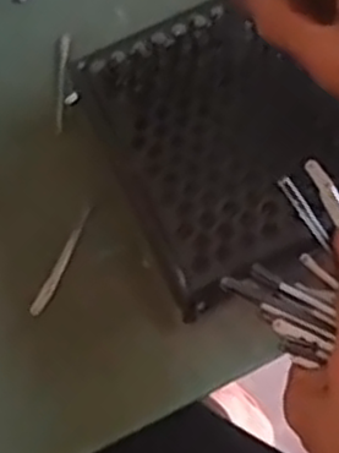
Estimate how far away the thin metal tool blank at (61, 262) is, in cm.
47.0
